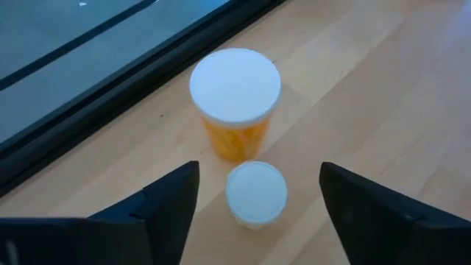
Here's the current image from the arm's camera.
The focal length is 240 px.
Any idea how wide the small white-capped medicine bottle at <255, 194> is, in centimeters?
2.7

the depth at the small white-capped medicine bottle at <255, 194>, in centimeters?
10.0

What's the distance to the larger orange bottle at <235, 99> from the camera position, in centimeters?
11.5

